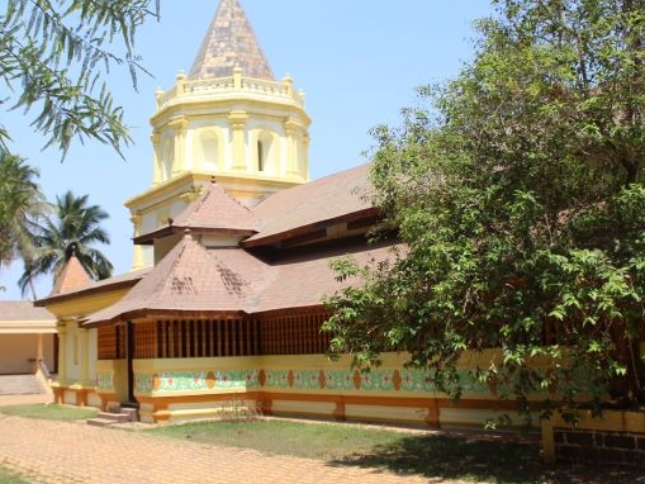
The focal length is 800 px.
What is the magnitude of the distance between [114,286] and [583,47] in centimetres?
1858

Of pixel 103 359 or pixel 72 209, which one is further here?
pixel 72 209

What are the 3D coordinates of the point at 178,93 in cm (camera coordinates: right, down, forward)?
(-501, -516, 2763)

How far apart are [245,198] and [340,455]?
15.2 metres

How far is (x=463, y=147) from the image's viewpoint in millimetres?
9895

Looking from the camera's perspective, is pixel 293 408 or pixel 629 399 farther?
pixel 293 408

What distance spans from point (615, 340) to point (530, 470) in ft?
6.14

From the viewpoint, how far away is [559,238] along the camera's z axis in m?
8.78

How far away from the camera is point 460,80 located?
32.8ft

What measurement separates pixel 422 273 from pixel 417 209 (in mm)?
818

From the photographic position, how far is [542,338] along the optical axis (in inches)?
476

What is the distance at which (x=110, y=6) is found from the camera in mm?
3704

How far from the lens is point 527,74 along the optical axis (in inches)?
359

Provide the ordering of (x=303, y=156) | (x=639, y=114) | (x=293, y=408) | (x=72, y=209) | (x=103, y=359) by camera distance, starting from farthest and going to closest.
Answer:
(x=72, y=209)
(x=303, y=156)
(x=103, y=359)
(x=293, y=408)
(x=639, y=114)

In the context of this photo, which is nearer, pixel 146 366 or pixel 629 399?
pixel 629 399

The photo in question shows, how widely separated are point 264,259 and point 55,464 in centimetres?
873

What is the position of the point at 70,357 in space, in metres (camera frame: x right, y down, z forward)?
(-8.68, 3.98, 27.80)

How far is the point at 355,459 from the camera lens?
11331mm

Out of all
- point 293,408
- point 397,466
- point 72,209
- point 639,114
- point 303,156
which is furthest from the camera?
point 72,209

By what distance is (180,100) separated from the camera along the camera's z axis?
1066 inches

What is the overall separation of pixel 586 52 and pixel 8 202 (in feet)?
24.0

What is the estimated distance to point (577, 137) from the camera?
350 inches

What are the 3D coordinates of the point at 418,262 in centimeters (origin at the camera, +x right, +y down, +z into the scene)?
(115, 25, 964)
